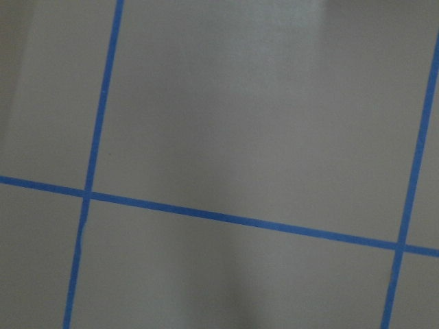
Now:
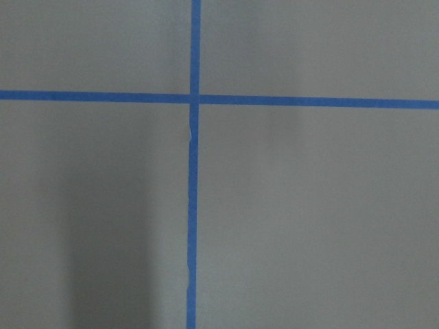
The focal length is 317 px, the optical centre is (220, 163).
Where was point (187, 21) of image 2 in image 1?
[405, 179]
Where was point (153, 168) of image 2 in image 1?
[354, 300]
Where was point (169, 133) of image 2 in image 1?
[373, 273]
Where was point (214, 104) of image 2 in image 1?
[416, 254]
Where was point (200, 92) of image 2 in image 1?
[406, 242]
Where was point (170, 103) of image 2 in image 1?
[378, 248]
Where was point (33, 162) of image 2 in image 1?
[256, 279]
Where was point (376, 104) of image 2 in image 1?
out of view
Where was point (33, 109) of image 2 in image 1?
[262, 235]
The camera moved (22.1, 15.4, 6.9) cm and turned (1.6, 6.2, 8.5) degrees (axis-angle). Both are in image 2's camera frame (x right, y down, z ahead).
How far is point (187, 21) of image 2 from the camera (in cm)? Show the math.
In image 1: (405, 179)
Lens distortion: small
Corrected for the turn = (405, 179) rotated by (-1.6, -6.2, -8.5) degrees = (363, 163)
Disparity in x = 363 - 187 = 176 px
Pixels from centre = 363 - 220 = 143 px
Depth = (focal length * move right - pixels from centre * move ahead) / disparity = (317 * 22.1 - 143 * 6.9) / 176 = (7005.7 - 986.7) / 176 = 6019 / 176 = 34.2 cm
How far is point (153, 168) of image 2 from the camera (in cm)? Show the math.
In image 1: (354, 300)
Lens distortion: small
Corrected for the turn = (354, 300) rotated by (-1.6, -6.2, -8.5) degrees = (335, 286)
Disparity in x = 335 - 153 = 182 px
Pixels from centre = 335 - 220 = 115 px
Depth = (focal length * move right - pixels from centre * move ahead) / disparity = (317 * 22.1 - 115 * 6.9) / 182 = (7005.7 - 793.5) / 182 = 6212.2 / 182 = 34.1 cm
